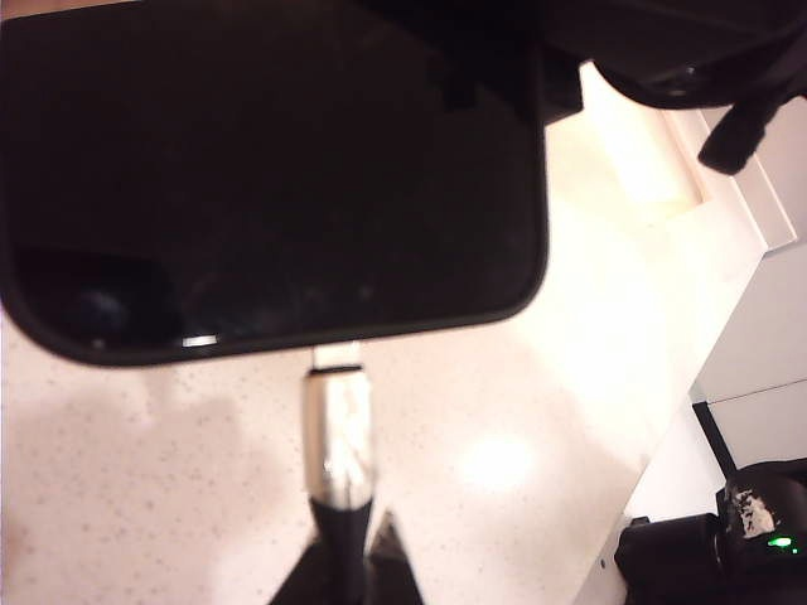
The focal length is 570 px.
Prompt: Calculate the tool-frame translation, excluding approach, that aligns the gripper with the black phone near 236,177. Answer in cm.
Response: left: 1.4 cm; up: 5.8 cm

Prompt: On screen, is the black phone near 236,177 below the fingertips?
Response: no

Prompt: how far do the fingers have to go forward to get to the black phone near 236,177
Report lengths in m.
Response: ~0.008 m

